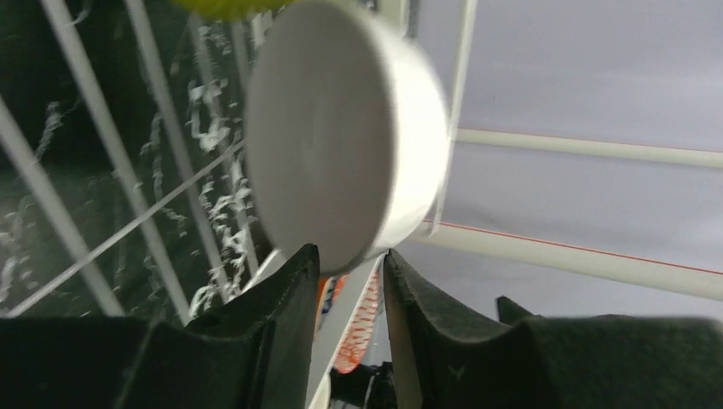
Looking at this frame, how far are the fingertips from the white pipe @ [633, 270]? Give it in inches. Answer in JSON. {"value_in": 12.0}
